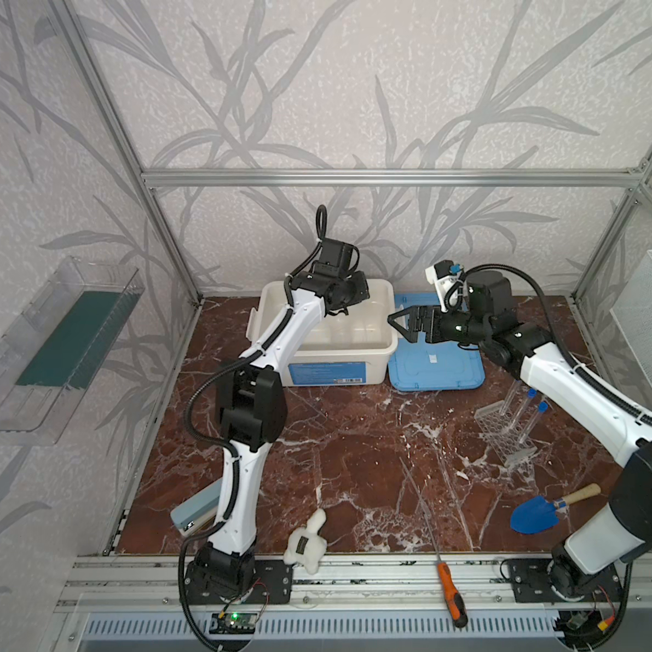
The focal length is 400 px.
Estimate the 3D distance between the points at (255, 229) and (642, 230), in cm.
100.0
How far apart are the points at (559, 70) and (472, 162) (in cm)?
23.9
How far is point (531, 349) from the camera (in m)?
0.58
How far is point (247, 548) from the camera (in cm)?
65.9
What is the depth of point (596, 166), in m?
0.97
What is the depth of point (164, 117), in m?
0.88
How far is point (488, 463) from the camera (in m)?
0.90
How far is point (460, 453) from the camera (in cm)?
91.9
